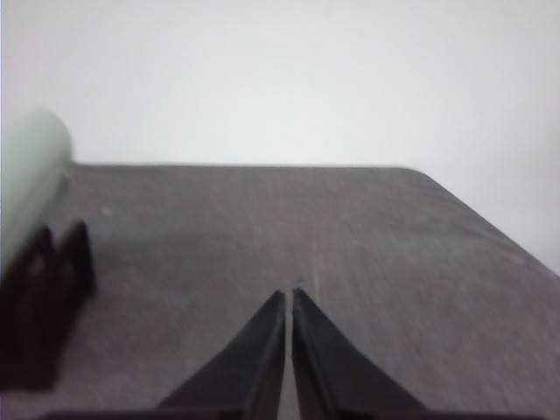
I'd like the distance from the camera to pixel (289, 94). (in centimetres) Return JSON. Answer: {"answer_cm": 68.8}
How far away does pixel (256, 259) sit from the point where this was shot? (in centimetres) Return JSON. Answer: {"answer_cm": 46.6}
Checking: how far is pixel (117, 367) from my camera right now? (in centimetres) Return JSON. Answer: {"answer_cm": 31.1}
whether pixel (194, 406) is farther from the viewer than pixel (418, 191)
Return JSON. Answer: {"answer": false}
what depth is pixel (418, 141) at
(in centimetres) Return JSON. Answer: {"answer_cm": 75.4}
How far away does pixel (239, 62) sit from the point where this was shot? (in centimetres) Return JSON. Answer: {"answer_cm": 65.6}
